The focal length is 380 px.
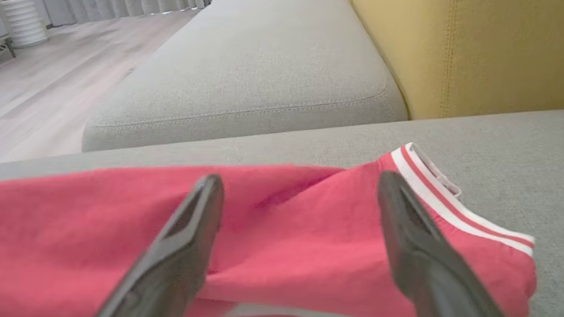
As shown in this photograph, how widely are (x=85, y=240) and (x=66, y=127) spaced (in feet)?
5.03

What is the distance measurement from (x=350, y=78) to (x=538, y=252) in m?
0.45

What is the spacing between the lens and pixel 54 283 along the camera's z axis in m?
0.19

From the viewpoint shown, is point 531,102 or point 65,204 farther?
point 531,102

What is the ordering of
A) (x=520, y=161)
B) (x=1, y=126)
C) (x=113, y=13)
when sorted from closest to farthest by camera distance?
(x=520, y=161) → (x=1, y=126) → (x=113, y=13)

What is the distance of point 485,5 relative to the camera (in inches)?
17.95

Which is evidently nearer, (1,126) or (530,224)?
(530,224)

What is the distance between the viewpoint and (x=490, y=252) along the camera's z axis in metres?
0.18

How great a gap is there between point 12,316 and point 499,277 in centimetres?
22.9

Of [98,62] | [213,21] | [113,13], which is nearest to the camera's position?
[213,21]

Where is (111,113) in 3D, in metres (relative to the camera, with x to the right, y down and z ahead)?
(-0.289, -0.077, 0.658)

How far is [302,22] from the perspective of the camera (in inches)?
37.64

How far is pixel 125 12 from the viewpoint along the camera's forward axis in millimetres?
3735

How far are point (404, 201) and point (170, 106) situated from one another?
594mm

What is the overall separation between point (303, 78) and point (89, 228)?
492mm

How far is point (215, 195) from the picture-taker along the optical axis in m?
0.10

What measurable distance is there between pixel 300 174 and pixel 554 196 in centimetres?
19.7

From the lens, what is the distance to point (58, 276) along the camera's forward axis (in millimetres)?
194

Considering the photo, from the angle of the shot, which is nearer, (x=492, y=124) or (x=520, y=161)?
(x=520, y=161)

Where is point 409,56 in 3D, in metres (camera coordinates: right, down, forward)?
(0.206, -0.165, 0.609)

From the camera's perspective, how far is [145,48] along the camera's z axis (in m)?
2.51

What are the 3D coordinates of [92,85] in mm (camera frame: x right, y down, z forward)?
(-963, -370, 1965)

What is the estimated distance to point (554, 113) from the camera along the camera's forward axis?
42.5cm
